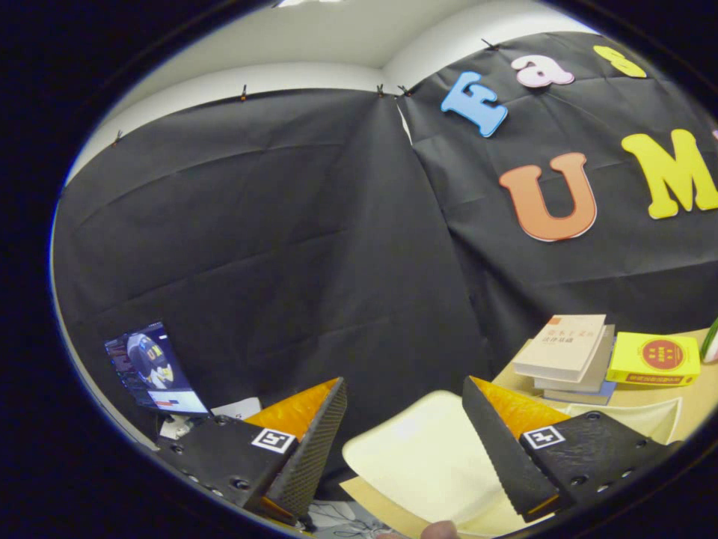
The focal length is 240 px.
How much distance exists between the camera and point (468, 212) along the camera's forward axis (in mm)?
863

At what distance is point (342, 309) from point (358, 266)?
17.6 centimetres

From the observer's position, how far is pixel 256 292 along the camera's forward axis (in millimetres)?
746

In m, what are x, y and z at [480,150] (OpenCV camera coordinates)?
(0.444, -0.543, 0.744)

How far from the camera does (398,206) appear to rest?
881mm

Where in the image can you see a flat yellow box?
(654,359)

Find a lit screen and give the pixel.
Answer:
(152, 370)

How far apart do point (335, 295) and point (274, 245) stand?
28.1 cm

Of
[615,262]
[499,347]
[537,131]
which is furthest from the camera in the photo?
[499,347]

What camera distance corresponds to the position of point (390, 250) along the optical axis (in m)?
0.860

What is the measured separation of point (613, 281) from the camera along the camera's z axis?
1.390ft

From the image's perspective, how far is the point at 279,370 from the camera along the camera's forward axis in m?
0.757

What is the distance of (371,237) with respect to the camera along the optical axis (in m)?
0.850

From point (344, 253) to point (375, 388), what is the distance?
58.6 cm

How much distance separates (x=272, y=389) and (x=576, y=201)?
1291 millimetres

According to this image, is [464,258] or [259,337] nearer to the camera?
[259,337]

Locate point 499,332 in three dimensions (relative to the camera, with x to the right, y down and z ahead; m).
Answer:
(0.576, 0.309, 0.849)

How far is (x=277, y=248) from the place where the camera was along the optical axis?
2.518ft

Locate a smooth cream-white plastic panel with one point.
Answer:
(422, 457)

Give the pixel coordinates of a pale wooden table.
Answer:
(710,389)

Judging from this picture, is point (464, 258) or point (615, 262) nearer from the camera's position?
point (615, 262)
